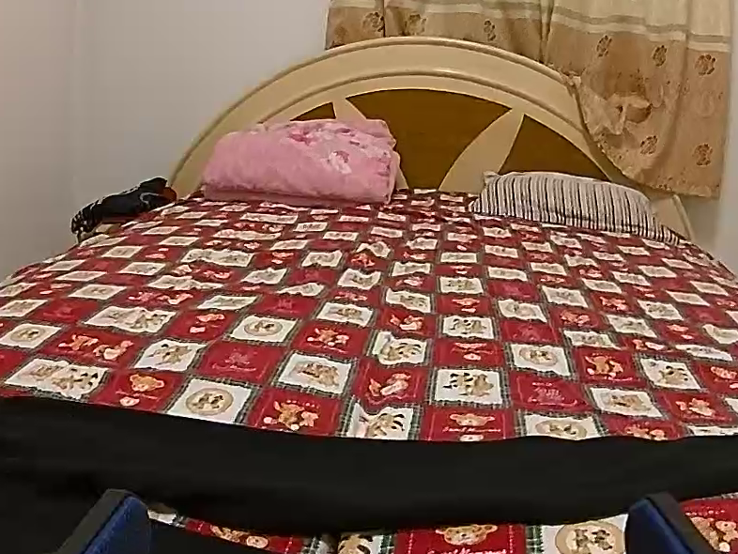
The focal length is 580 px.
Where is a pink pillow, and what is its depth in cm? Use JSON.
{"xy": [287, 161], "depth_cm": 165.2}
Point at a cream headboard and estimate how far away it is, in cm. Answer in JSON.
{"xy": [465, 111], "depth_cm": 189.2}
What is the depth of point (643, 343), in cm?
80.3
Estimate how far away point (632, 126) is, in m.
1.817
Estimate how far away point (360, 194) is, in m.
1.637
